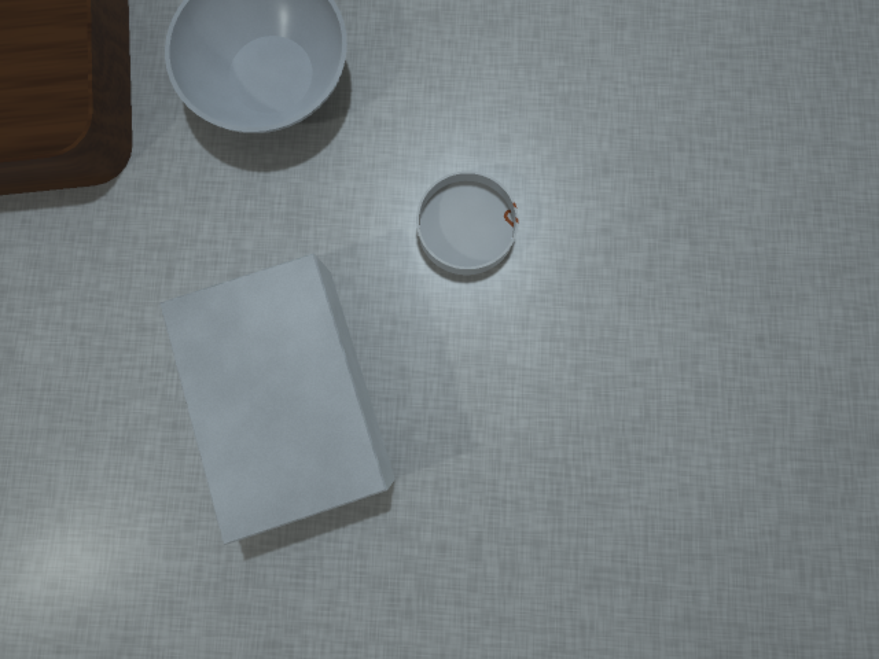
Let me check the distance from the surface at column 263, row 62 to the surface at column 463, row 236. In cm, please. Approx. 14.7 cm.
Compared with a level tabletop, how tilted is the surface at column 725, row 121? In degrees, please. Approx. 0°.
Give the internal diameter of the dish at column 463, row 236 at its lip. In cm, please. Approx. 4.9 cm.
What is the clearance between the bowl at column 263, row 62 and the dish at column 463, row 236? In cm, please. Approx. 6.6 cm.
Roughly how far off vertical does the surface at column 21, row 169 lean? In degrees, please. Approx. 0°.
